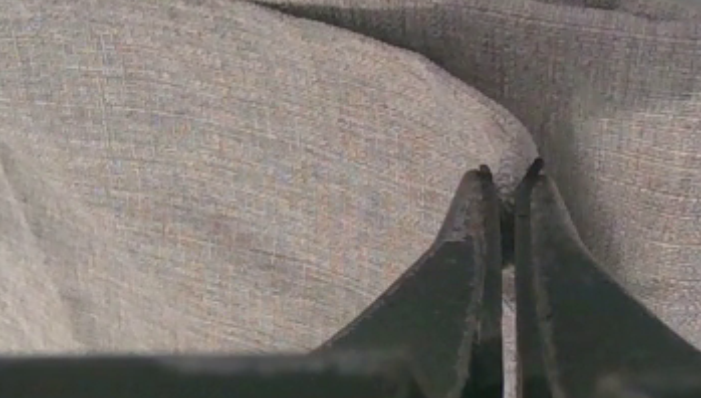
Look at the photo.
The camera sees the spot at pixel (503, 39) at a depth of 170 mm.
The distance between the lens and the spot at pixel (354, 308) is 231 mm.
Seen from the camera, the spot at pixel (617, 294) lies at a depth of 92 mm.
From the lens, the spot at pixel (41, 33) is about 233 mm away.
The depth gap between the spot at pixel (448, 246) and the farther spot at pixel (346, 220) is 107 mm.
